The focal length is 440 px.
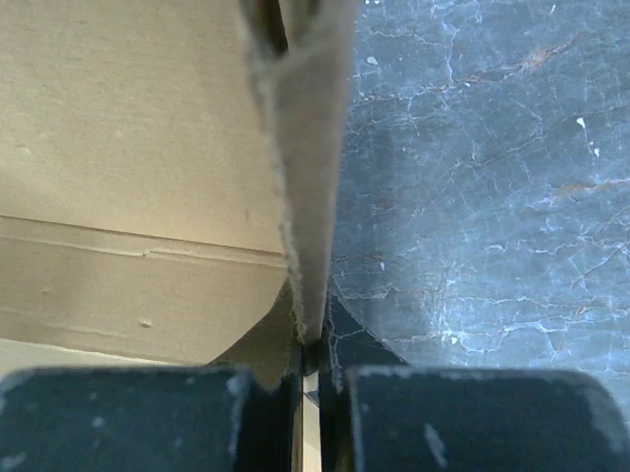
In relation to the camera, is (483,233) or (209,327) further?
(483,233)

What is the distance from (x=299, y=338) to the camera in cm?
9.4

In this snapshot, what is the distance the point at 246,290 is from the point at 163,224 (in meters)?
0.05

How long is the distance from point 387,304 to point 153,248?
0.630ft

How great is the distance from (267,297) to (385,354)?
0.416ft

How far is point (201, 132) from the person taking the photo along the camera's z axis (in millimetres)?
155

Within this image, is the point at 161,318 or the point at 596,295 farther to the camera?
the point at 596,295

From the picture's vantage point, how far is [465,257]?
330 millimetres

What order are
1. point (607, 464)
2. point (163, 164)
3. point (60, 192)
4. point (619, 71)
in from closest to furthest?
point (607, 464) → point (163, 164) → point (60, 192) → point (619, 71)

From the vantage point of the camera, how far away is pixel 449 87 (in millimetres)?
329

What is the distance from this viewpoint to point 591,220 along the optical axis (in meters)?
0.31

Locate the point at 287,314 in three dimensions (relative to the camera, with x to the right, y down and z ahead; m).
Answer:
(-0.007, 0.020, 0.108)

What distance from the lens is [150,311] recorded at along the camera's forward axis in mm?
208

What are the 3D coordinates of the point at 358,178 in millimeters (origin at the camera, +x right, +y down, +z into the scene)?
(34, -46, 344)

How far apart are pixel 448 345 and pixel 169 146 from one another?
10.31 inches

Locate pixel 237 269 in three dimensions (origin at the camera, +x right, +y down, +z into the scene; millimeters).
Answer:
(-38, 16, 211)

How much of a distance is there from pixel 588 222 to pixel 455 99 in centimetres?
13.3

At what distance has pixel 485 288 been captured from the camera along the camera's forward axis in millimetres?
328

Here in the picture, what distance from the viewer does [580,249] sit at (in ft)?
1.03

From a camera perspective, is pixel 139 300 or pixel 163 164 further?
pixel 139 300

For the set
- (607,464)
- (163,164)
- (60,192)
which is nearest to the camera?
(607,464)

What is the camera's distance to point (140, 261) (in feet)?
0.71

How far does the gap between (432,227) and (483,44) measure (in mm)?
142
